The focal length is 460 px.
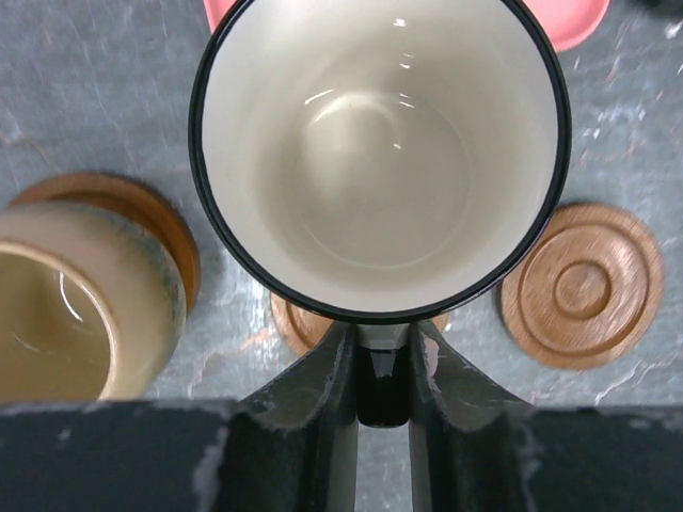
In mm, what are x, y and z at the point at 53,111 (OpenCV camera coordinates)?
(-156, -79, 267)

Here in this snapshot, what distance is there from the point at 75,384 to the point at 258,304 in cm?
10.1

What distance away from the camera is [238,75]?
0.119 metres

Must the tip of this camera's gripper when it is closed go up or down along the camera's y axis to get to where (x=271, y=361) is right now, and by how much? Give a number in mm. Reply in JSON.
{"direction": "down", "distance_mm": 47}

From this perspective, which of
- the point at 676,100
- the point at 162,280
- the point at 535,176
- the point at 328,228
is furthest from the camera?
the point at 676,100

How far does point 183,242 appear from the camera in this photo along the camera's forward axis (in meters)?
0.269

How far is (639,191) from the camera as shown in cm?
27.6

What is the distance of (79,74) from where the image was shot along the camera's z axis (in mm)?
263

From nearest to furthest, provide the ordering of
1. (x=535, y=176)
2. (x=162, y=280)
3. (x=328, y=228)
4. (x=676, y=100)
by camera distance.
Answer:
(x=535, y=176), (x=328, y=228), (x=162, y=280), (x=676, y=100)

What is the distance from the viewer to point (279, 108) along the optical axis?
5.20 inches

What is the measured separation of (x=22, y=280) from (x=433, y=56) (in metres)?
0.222

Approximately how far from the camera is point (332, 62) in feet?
0.430

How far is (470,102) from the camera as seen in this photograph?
0.420 feet

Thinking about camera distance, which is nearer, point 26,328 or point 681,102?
point 26,328

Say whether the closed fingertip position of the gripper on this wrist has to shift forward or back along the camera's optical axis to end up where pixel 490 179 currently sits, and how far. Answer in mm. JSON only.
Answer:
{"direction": "back", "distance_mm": 22}

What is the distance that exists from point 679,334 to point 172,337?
1.055ft

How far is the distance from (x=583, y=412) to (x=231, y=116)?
0.110 m

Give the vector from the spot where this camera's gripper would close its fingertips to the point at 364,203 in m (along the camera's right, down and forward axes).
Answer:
(-0.007, -0.035, -0.009)

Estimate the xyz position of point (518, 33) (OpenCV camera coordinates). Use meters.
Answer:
(0.043, -0.055, 0.109)

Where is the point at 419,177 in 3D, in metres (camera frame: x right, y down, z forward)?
(0.024, -0.024, 0.139)

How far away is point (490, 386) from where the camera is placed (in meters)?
0.081

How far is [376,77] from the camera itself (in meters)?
0.135

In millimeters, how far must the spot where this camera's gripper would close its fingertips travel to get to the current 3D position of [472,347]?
169

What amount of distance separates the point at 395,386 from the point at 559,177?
0.219 ft

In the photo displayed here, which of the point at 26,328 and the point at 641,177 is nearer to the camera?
the point at 26,328

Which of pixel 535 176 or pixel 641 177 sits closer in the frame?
pixel 535 176

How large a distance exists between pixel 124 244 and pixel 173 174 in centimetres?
7.6
